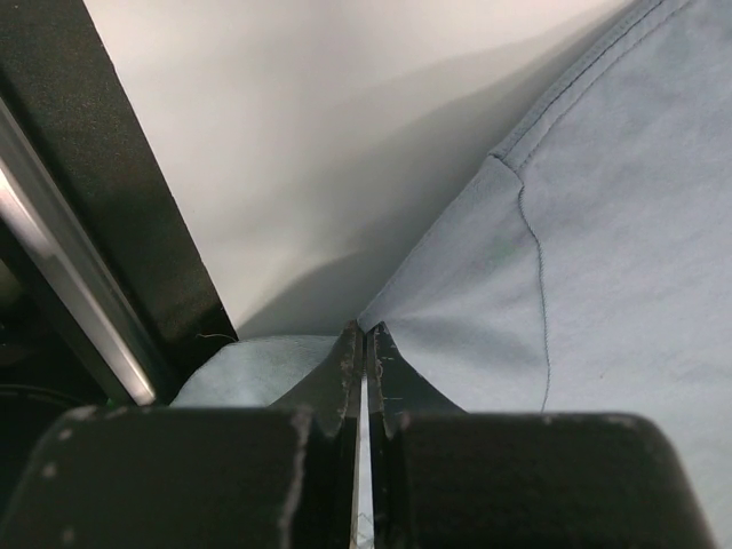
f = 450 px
Which one is more in the foreground, point (371, 127) or point (634, 392)? Tell me briefly.
Point (371, 127) is closer to the camera.
Please report the distance between the lens and point (170, 301). Answer in m. No need to be exact. Tell me briefly.
0.18 m, roughly.
Estimate depth: point (64, 21). Answer in m. No need to be exact. Tell me briefly.
Estimated at 0.12 m.
Distance of point (74, 86) from the lens? Answer in m. No need to be exact. Tell me briefly.
Roughly 0.13 m from the viewpoint.
From the camera, how far is point (604, 328)? Answer in m. No need to be exact. Tell me briefly.
It's about 0.22 m away.
What distance separates point (74, 86) from point (371, 127)? Answer in m. No need to be exact. Tell me briefly.
~0.09 m
How far does point (604, 328) sit from point (216, 509)? Answer in m. No need to be exact. Tell me briefly.
It comes to 0.22 m.
